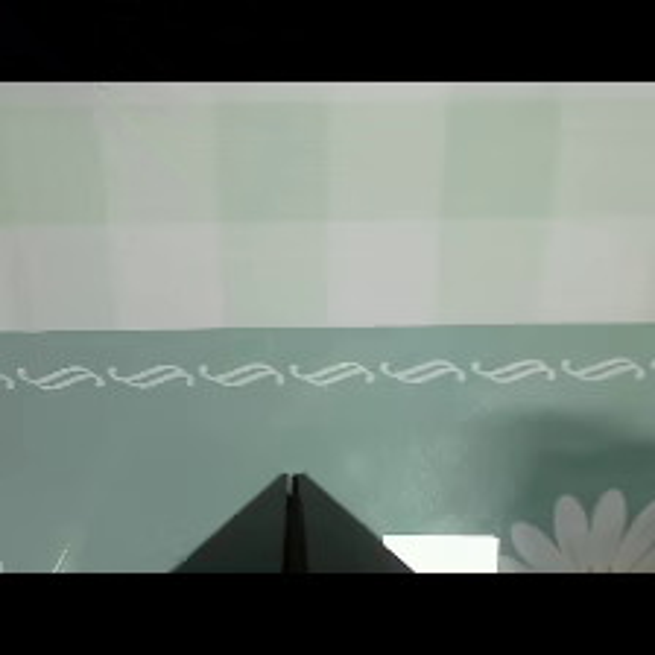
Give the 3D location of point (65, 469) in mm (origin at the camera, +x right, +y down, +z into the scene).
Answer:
(-96, 46, 295)

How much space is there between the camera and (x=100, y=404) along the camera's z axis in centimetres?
28.5

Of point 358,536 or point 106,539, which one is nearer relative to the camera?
point 358,536

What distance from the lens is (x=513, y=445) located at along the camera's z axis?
288mm

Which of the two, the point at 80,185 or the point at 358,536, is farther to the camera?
the point at 80,185

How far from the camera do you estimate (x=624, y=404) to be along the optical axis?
28.2 cm

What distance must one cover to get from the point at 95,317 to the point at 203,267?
0.05 meters

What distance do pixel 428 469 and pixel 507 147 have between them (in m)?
0.14

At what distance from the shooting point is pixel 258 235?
0.863 feet

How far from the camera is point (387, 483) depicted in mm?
295

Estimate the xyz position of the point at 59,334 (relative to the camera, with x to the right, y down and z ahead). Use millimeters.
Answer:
(-92, -12, 276)

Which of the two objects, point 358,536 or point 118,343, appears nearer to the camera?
point 358,536

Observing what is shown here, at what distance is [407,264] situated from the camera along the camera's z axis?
264 mm

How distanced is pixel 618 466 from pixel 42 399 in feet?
0.81

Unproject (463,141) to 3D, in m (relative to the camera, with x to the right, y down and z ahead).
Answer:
(0.067, -0.084, 0.253)

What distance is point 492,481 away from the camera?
0.29 metres

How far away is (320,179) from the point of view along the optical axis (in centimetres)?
25.7

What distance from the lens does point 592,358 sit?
0.28m

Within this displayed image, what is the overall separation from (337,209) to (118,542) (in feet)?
0.58

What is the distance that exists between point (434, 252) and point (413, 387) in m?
0.06

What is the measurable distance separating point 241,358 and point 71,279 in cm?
7.5
